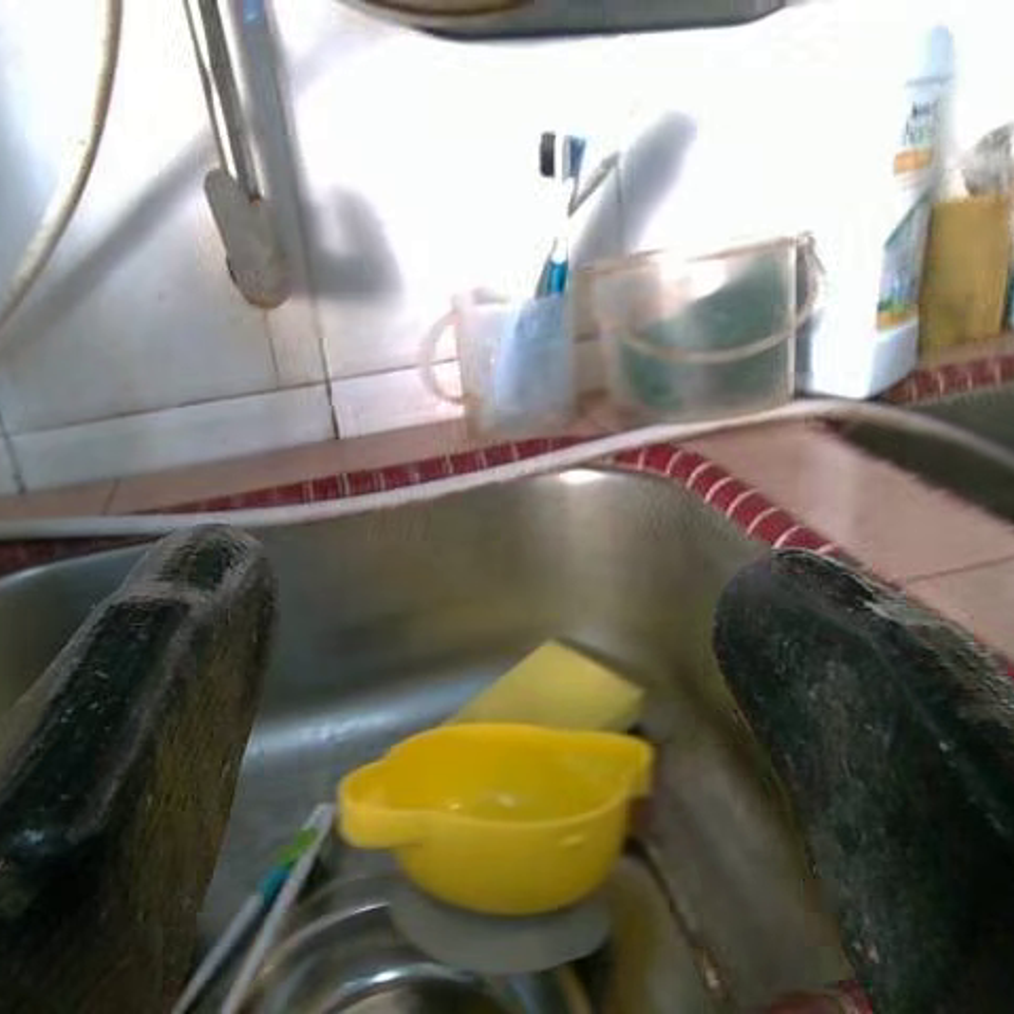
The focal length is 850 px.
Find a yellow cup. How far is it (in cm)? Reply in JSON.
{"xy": [520, 829], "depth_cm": 32.4}
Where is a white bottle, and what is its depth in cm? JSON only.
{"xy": [858, 349], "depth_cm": 46.8}
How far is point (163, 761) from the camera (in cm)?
6.4
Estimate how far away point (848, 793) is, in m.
0.077
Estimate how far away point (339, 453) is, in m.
0.506
